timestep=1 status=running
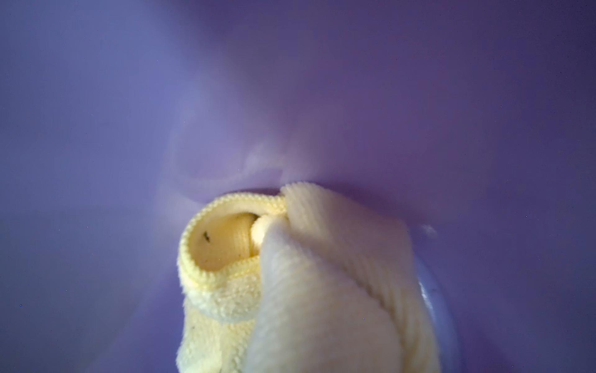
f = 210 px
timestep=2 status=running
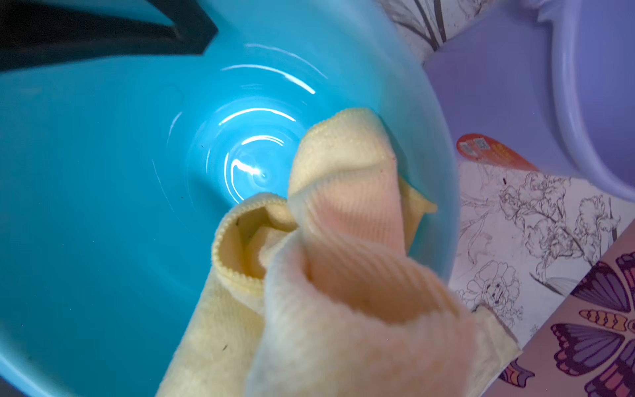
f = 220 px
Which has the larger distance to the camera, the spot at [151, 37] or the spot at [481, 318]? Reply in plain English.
In terms of distance to the camera, between the spot at [151, 37] and the spot at [481, 318] the larger belongs to the spot at [481, 318].
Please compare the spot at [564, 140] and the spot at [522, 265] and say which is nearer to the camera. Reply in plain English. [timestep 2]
Between the spot at [564, 140] and the spot at [522, 265], the one more in the foreground is the spot at [564, 140].
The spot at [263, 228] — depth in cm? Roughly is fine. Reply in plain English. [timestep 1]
Seen from the camera, the spot at [263, 228] lies at a depth of 7 cm.
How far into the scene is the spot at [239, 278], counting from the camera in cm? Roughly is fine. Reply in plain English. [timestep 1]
From where the picture was taken, the spot at [239, 278] is about 7 cm away.
